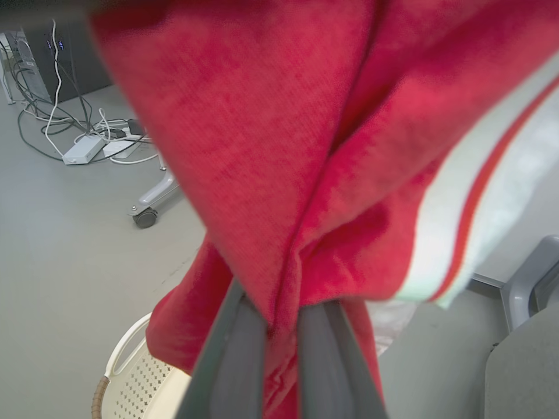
If I'm looking through this camera, how far away is the point at <17, 389>? Reply in plain English.
The camera is 497 millimeters from the point at <17, 389>.

what depth is the power brick seen at <82, 148> at
Reply in plain English.
It's about 1097 millimeters away.

what depth is the point at <506, 243> at
Reply in plain English.
573 millimeters from the camera.

What's the distance to the point at <166, 391> from the camera position? Reply in plain English.
Around 496 millimeters.

Distance, the power brick seen at <82, 148> to the point at <26, 323>? Reply in plain English.
Just about 734 millimeters.

I need to know which of the point at <32, 299> and the point at <80, 95> is farther from the camera. Reply in plain English.
The point at <80, 95> is further.

depth from camera for the point at <26, 323>
Reply in plain English.
Roughly 592 millimeters.

How far back from the lens is the point at <509, 343>? Reply in plain English.
415 millimeters or so.

